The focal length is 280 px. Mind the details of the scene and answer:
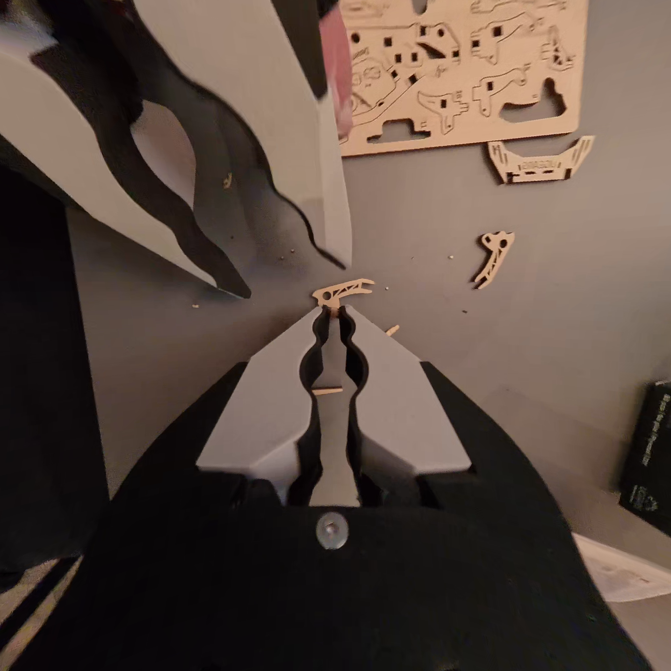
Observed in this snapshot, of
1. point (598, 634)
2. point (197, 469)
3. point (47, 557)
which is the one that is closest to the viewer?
point (598, 634)

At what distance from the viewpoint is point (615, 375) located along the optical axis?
188mm

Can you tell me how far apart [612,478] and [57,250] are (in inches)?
15.18

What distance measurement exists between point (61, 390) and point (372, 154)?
221 mm

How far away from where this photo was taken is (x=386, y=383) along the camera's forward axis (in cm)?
8.7

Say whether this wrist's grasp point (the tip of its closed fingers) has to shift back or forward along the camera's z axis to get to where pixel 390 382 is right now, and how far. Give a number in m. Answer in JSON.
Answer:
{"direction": "back", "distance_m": 0.066}

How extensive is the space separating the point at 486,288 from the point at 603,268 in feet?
0.239

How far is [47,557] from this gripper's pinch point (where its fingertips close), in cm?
28.3

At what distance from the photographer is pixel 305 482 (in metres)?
0.188

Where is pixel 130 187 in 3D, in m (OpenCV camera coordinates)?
(-0.064, -0.046, 0.088)

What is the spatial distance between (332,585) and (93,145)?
0.115 meters

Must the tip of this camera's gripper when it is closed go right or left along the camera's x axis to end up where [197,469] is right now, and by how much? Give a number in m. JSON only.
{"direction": "left", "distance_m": 0.031}

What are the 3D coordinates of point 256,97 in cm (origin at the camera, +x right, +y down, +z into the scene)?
(-1.9, -5.7, 6.7)

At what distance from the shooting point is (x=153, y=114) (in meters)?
0.106

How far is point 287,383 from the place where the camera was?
86 mm

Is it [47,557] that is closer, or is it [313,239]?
[313,239]

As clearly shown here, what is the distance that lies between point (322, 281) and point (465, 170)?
99mm

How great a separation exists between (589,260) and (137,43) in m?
0.264

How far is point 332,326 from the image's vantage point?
0.550 feet

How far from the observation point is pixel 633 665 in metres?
0.039

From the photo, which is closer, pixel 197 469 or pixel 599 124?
pixel 197 469

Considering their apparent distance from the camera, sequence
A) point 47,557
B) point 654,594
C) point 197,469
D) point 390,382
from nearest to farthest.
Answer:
point 197,469 → point 390,382 → point 654,594 → point 47,557

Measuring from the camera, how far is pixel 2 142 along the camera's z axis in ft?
0.243

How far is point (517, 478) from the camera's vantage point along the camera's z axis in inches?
2.42

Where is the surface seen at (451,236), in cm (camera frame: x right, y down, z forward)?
(6.6, -5.6, 16.1)

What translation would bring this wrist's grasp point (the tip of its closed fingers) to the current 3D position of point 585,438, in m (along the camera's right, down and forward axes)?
(0.175, 0.087, 0.045)
